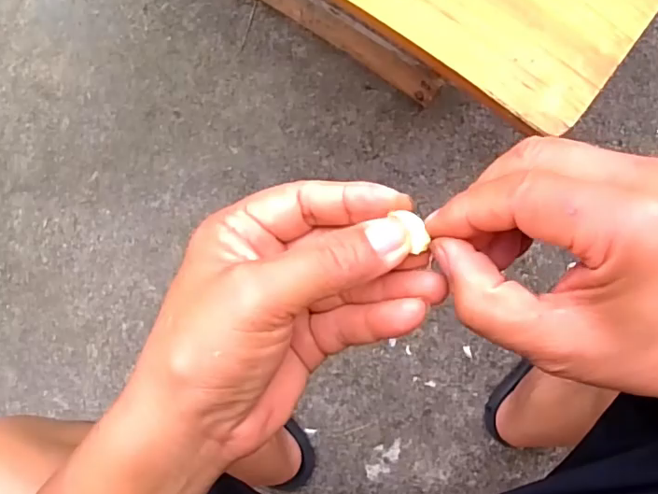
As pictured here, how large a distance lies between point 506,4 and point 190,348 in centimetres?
22.1

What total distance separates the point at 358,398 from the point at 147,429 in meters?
0.579

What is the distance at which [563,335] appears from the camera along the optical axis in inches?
7.85

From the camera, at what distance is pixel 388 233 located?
23.3cm

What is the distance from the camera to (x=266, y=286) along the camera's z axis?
0.210 m

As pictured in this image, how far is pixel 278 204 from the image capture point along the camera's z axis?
0.823 ft

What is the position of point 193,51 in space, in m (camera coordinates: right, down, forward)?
(-0.214, -0.301, 0.834)

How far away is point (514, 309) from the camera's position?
8.11 inches

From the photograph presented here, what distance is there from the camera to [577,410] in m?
0.562

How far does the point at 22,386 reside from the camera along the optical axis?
80.3 centimetres

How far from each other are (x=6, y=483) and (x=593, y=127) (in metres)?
0.826

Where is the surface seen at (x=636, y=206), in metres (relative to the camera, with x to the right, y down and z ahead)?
(0.101, -0.015, 0.171)

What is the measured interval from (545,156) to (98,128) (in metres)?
0.781

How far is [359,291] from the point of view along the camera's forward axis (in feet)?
0.850

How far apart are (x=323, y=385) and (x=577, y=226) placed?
635mm

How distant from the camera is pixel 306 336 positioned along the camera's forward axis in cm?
26.5

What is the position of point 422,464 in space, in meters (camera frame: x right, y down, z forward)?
(0.126, 0.302, 0.752)
